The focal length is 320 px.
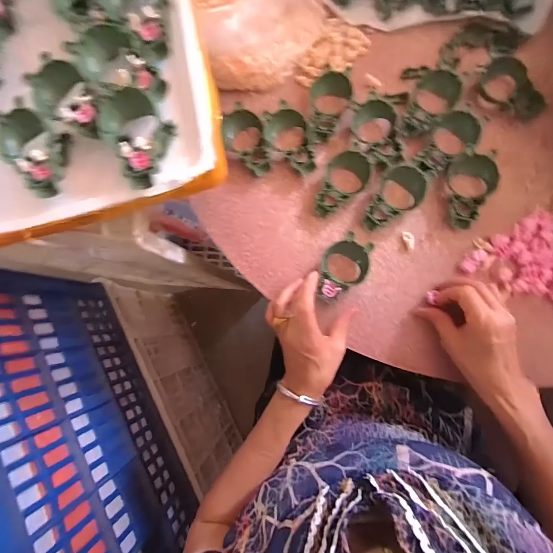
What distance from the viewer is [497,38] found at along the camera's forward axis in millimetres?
435

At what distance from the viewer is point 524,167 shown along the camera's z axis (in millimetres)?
430

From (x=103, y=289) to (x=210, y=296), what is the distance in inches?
16.35

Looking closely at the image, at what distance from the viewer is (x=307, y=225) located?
438 mm

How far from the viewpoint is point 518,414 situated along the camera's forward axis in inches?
12.93

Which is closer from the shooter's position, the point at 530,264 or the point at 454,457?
the point at 454,457

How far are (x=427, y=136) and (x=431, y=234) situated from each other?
0.434 ft

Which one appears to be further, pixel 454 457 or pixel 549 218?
pixel 549 218

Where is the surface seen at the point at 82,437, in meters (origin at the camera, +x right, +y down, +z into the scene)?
(-0.328, 0.271, 0.536)

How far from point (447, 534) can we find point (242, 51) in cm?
54.7

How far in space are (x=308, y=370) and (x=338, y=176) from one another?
269mm

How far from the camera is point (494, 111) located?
433mm

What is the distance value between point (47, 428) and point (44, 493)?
0.092 m

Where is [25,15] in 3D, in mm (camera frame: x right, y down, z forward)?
(-310, -324, 393)

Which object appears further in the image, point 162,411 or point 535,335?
point 162,411

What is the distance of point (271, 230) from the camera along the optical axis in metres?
0.449

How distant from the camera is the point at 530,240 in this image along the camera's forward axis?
0.401 m

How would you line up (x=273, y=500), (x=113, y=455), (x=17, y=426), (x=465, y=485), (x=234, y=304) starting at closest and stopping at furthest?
(x=465, y=485) → (x=273, y=500) → (x=17, y=426) → (x=113, y=455) → (x=234, y=304)

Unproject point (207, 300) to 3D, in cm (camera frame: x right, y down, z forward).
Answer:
(-25.5, 8.8, 118.1)

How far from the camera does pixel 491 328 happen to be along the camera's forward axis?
332 mm

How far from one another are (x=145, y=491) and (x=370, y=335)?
0.538 metres

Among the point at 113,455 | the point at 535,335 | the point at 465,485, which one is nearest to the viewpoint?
the point at 465,485

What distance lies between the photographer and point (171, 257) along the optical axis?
1.452 feet
